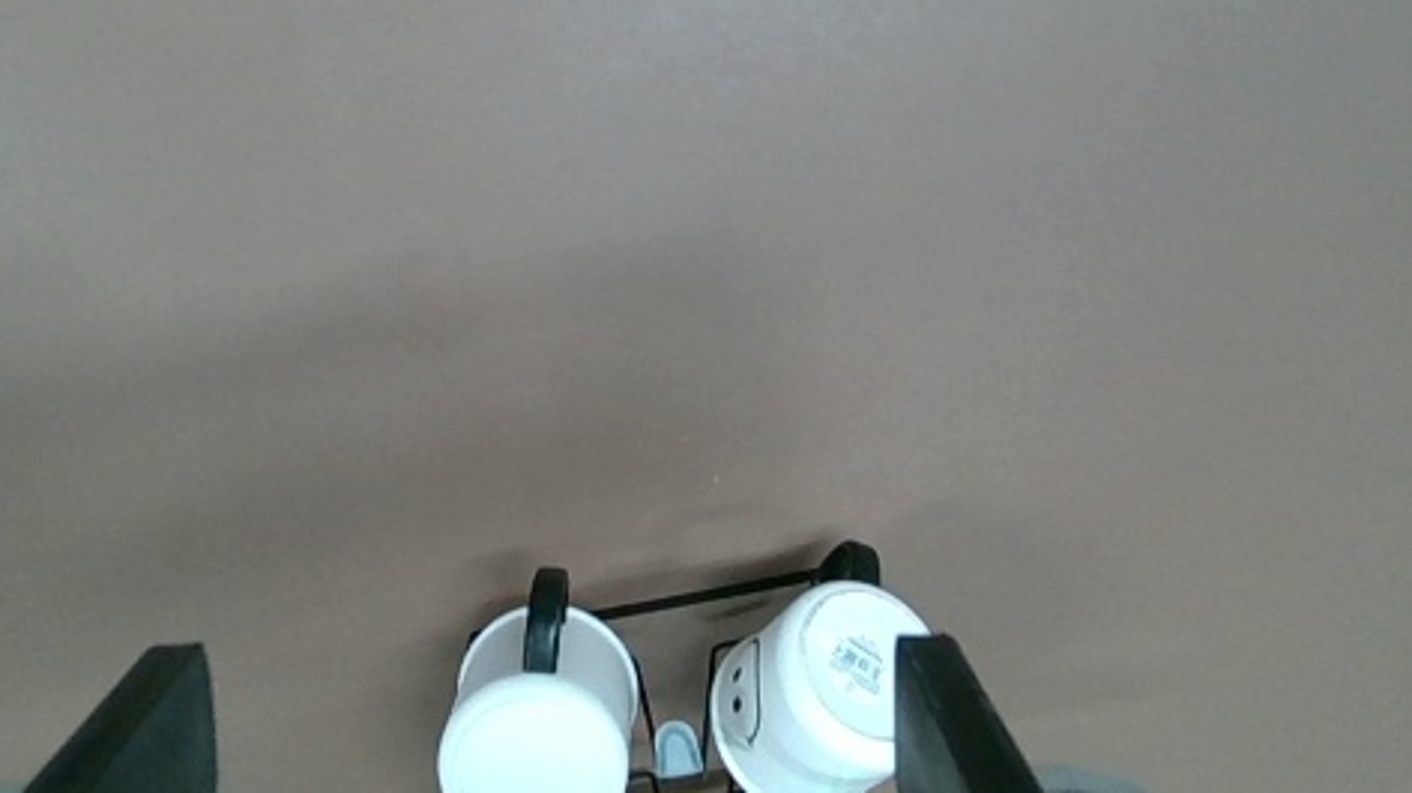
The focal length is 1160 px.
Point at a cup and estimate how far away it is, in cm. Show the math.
Pixel: (536, 749)
Edge pixels: (459, 694), (630, 737)
Size in the image = sqrt((630 - 459)**2 + (737 - 694)**2) = 176 px
Real size ~ 7.9 cm
Depth = focal length * real size / size in the image = 1160 * 7.9 / 176 = 52.1 cm
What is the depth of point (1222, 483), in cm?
65.1
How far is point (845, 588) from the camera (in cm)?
54.5
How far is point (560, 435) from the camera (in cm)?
64.7
